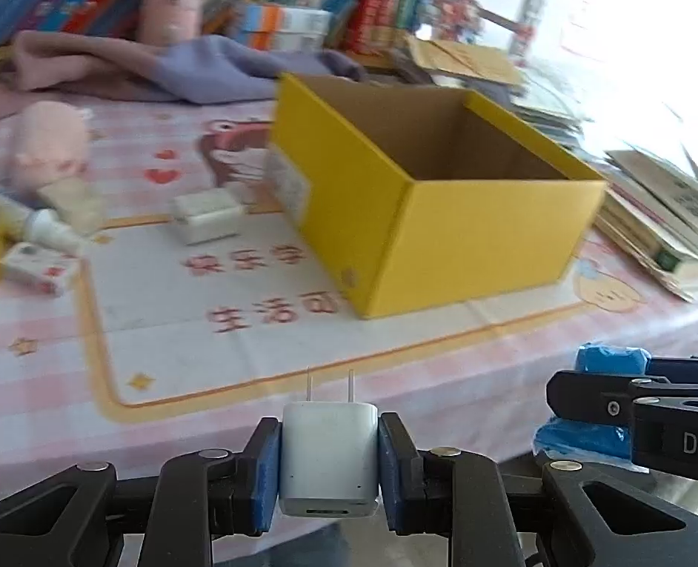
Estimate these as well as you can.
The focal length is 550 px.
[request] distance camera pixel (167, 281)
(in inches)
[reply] Approx. 15.7 in
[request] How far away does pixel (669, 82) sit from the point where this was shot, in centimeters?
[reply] Approx. 169.0 cm
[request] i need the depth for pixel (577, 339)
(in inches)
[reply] Approx. 18.4 in
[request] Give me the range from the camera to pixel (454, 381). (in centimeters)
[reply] Approx. 39.0 cm
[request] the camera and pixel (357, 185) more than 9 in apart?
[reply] Yes
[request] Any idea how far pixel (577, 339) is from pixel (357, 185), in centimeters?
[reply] Approx. 24.3 cm
